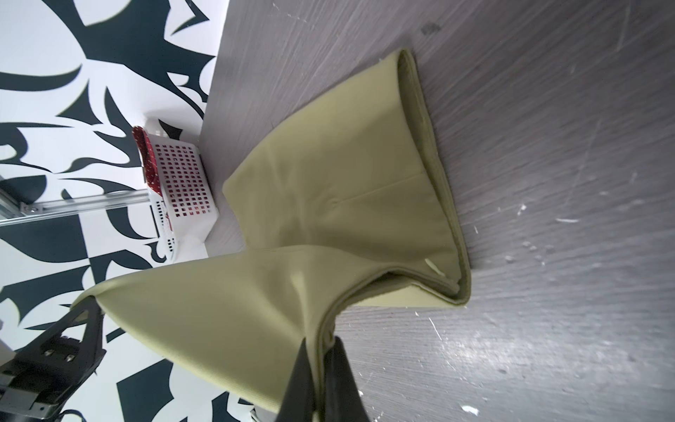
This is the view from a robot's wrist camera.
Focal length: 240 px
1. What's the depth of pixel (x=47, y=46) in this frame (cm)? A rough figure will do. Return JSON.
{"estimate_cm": 34}
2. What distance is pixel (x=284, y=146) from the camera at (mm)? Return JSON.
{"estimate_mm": 268}
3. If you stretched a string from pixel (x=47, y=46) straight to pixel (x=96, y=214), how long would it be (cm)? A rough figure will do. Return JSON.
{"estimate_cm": 52}
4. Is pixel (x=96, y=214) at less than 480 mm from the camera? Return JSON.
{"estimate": false}
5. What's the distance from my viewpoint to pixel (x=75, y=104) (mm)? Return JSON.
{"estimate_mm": 438}
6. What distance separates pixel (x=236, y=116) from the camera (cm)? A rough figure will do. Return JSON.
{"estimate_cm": 39}
